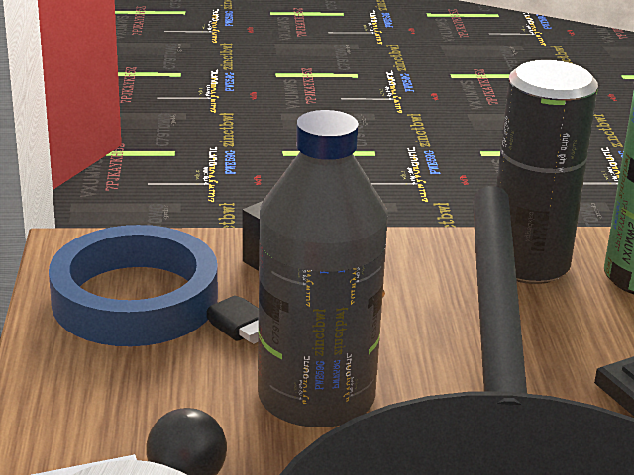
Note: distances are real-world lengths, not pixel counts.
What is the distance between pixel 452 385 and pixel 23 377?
23.9 centimetres

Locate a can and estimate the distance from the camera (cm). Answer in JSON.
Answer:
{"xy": [546, 163], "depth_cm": 77.0}

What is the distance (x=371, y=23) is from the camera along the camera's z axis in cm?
306.1

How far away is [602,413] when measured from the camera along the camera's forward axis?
2.069ft

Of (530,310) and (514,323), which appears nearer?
(514,323)

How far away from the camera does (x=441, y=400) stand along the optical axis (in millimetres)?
636

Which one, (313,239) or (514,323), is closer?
(313,239)

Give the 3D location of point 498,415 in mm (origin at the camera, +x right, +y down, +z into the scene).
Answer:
(90, 88, 640)

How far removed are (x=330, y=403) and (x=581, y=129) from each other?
0.758 feet

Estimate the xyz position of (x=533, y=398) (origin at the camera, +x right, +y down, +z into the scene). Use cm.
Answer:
(10.8, 8.0, 63.9)

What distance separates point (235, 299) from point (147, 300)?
2.23 inches

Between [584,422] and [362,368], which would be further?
[362,368]

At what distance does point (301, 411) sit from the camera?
2.233 ft

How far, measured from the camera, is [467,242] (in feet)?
2.821

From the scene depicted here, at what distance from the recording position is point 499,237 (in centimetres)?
73.3

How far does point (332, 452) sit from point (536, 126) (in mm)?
258

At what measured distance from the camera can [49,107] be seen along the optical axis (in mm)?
2206

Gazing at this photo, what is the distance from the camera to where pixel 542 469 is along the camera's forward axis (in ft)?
2.093
